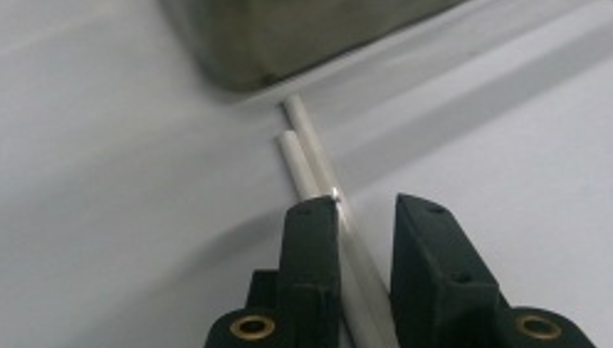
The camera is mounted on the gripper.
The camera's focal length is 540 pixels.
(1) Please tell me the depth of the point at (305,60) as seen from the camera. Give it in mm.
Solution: approx. 127 millimetres
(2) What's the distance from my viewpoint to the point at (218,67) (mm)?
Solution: approx. 118 millimetres
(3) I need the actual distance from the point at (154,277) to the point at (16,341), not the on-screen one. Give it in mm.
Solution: approx. 29 millimetres
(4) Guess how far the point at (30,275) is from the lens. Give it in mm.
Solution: approx. 109 millimetres
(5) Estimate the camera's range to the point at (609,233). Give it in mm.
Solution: approx. 123 millimetres
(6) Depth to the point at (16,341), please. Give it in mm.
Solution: approx. 104 millimetres
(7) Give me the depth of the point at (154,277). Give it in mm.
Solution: approx. 111 millimetres
